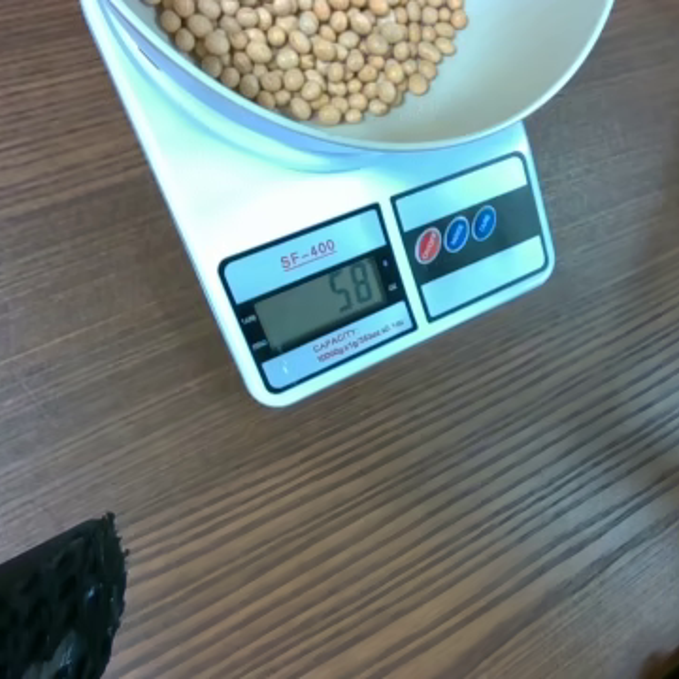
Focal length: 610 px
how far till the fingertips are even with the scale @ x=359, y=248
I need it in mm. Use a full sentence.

Moving straight along its axis, the tool tip reaches the level of the scale @ x=359, y=248 after 164 millimeters.

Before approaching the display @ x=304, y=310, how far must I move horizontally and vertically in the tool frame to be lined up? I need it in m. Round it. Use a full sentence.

In gripper coordinates, pointing the fingers straight at the display @ x=304, y=310 calls for a shift of 0.04 meters to the left and 0.02 meters down.

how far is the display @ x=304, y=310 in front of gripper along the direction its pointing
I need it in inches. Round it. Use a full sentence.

The axial distance from the jaws to the display @ x=304, y=310 is 6 inches.

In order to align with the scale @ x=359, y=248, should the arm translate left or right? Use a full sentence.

For alignment with the scale @ x=359, y=248, the direction of travel is left.

